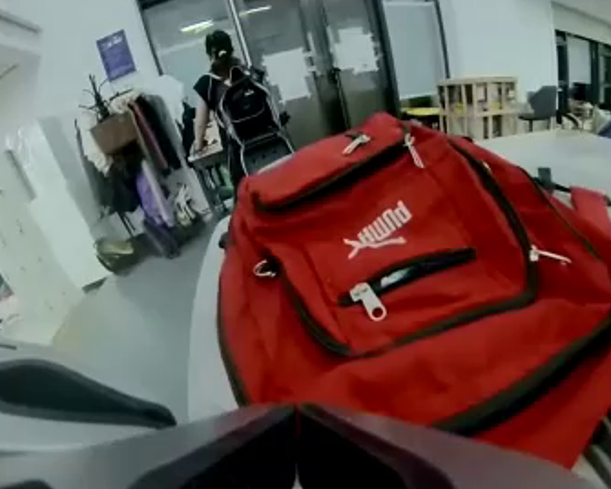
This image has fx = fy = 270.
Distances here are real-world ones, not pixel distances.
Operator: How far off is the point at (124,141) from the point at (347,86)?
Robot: 2.357 m
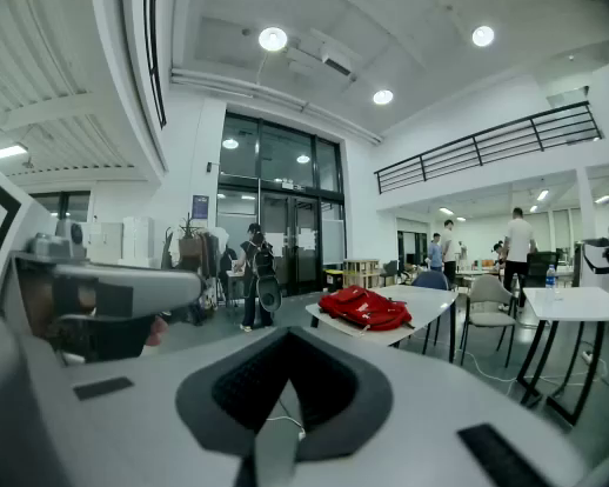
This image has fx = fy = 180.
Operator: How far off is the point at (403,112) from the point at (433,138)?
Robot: 1.049 m
